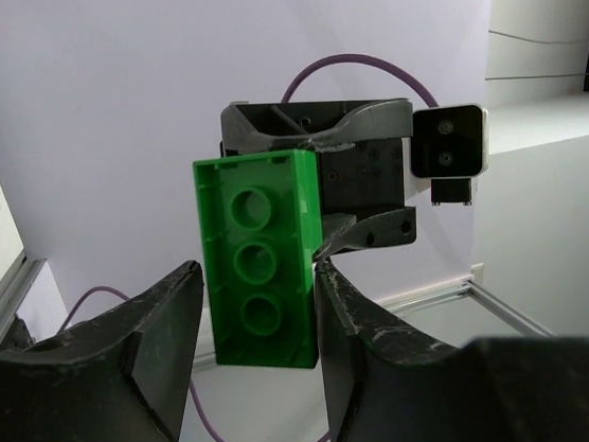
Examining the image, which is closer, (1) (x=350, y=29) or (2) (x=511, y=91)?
(1) (x=350, y=29)

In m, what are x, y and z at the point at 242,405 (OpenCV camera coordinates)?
(-0.127, 0.446, 0.994)

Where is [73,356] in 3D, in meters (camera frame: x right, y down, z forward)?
(-0.034, 0.021, 0.062)

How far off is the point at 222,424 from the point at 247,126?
991 mm

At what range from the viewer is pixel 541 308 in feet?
4.48

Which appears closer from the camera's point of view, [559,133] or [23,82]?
[23,82]

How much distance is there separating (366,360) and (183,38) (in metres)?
0.73

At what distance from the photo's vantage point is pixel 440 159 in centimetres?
25.3

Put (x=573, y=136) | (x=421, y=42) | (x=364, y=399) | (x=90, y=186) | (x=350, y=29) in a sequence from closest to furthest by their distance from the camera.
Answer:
(x=364, y=399)
(x=90, y=186)
(x=350, y=29)
(x=421, y=42)
(x=573, y=136)

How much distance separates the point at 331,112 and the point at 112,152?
0.60 m

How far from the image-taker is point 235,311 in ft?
0.43

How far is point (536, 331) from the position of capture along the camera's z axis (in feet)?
2.81

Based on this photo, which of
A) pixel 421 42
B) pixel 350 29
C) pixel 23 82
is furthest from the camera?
pixel 421 42

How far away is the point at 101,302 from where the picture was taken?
0.80m

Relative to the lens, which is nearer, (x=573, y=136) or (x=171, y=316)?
(x=171, y=316)

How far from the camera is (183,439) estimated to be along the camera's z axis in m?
1.05

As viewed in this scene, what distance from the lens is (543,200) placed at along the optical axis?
1.21 metres

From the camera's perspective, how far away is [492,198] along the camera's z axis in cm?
114.4

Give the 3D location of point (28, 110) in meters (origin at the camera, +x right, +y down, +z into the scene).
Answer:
(-0.432, -0.179, 0.648)

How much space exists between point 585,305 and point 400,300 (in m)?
0.82

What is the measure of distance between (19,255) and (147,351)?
2.332ft

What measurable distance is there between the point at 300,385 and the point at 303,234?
38.82 inches

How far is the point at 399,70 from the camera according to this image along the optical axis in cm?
81.6
